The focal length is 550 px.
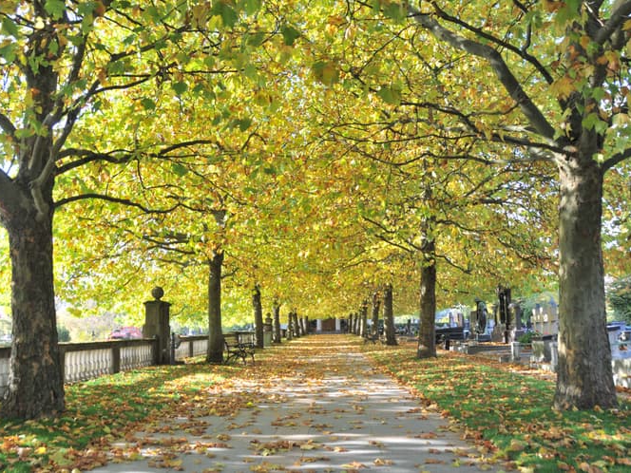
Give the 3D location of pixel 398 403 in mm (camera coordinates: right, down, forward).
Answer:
(1579, 3165, 10456)

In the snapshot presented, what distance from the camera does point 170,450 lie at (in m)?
6.70

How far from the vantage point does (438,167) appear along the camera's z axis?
459 inches

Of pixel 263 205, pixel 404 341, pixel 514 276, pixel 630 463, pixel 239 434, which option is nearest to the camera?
pixel 630 463

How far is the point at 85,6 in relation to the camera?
202 inches

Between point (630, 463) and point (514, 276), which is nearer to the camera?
point (630, 463)

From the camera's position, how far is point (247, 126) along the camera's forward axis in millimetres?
6600

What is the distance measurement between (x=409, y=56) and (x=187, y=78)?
5206mm

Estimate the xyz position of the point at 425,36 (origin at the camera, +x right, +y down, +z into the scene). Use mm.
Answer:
(2562, -4669, 12856)

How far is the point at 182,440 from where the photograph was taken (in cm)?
721

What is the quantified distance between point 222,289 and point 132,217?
14319mm

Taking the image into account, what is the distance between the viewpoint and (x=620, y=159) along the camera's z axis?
7.72 meters

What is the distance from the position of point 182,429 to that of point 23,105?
6258mm

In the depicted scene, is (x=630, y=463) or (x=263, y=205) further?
(x=263, y=205)

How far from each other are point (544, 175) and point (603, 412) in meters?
8.64

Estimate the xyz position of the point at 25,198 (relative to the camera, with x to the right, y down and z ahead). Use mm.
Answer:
(-4518, -599, 8563)

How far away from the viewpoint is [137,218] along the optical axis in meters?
16.5

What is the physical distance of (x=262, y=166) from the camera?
29.2ft

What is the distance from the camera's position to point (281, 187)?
1272 centimetres

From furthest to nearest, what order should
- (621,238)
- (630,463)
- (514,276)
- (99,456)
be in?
(514,276) → (621,238) → (99,456) → (630,463)

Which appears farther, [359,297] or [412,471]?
[359,297]

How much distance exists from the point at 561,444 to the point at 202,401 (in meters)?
7.16

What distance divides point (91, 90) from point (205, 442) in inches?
218
